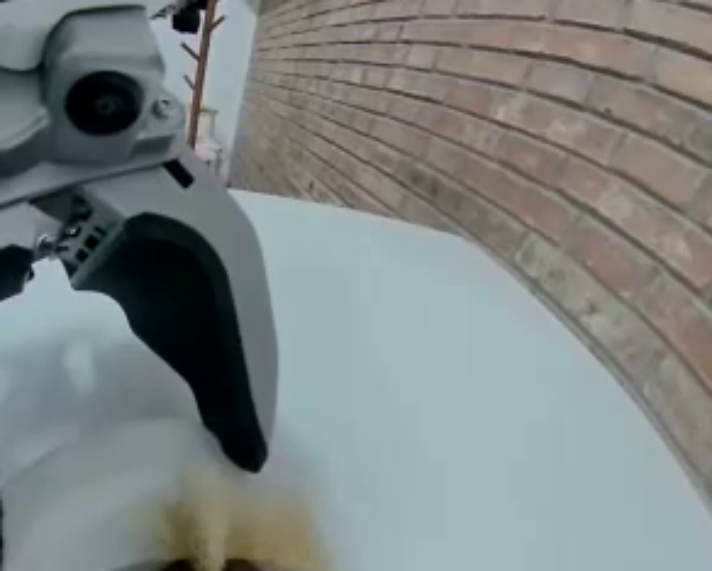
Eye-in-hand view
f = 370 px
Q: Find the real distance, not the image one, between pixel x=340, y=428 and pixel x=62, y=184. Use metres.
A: 0.161 metres
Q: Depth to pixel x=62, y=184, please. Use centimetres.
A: 8.6 centimetres
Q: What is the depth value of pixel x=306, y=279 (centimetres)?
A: 30.9 centimetres
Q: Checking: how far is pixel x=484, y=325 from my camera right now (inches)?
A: 14.5 inches
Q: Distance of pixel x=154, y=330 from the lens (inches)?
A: 5.1 inches
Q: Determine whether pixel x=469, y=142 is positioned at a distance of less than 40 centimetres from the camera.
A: no
